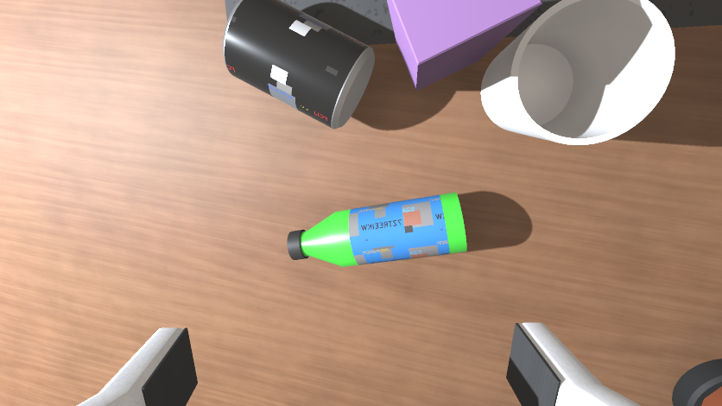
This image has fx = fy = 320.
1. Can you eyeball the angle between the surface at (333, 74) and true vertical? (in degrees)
84°.
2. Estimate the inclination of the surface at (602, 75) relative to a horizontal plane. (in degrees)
88°.
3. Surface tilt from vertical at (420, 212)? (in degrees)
44°.
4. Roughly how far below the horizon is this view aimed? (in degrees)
73°.
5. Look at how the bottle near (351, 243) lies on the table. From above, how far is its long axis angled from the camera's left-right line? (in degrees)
12°.
